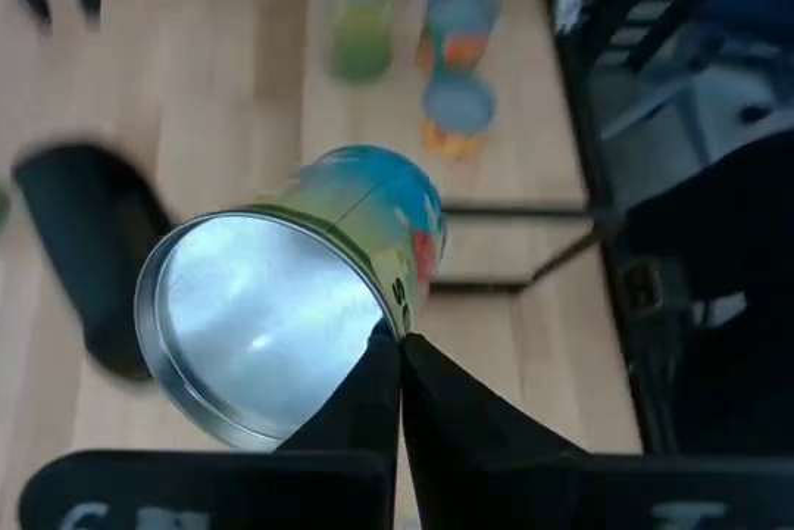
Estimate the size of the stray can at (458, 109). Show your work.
Actual span ≈ 7.4 cm
Edges: (456, 161), (460, 76)
Apparent span = √((460 - 456)² + (161 - 76)²) = 85 px
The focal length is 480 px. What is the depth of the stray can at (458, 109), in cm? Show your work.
Depth = focal length · actual span / apparent span = 480 · 7.4 / 85 = 41.8 cm
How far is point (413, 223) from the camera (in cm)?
14.0
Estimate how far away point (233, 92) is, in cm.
49.5
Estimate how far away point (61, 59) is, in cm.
50.2
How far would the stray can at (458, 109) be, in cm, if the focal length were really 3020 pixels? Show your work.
Depth = focal length · actual span / apparent span = 3020 · 7.4 / 85 = 262.9 cm
